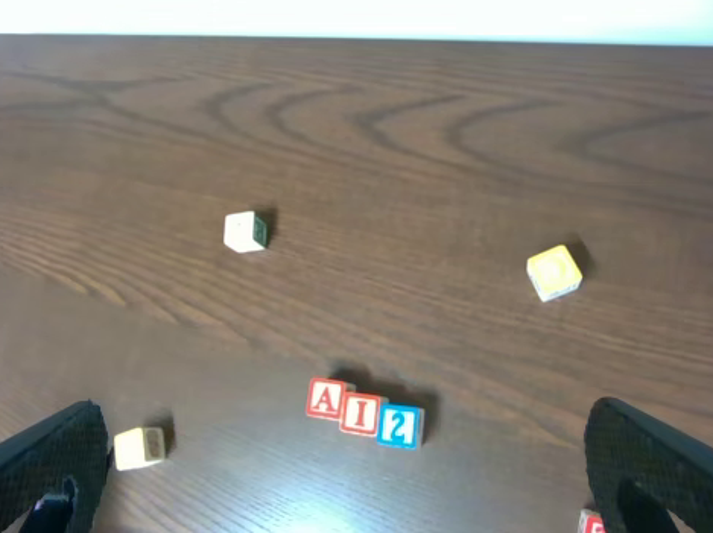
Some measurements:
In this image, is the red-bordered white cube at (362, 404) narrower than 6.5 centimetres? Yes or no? Yes.
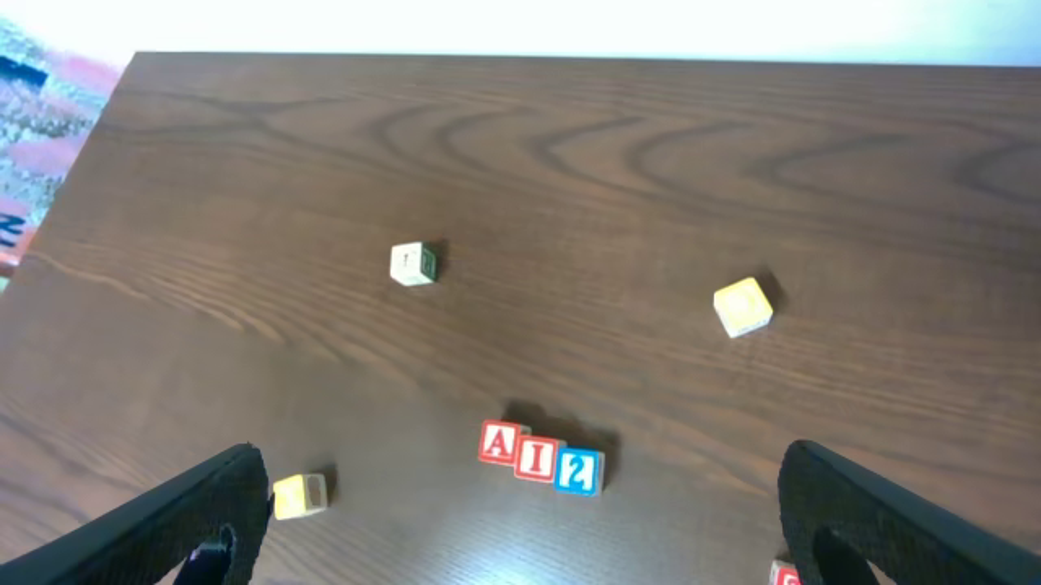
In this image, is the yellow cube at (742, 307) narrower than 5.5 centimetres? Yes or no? Yes.
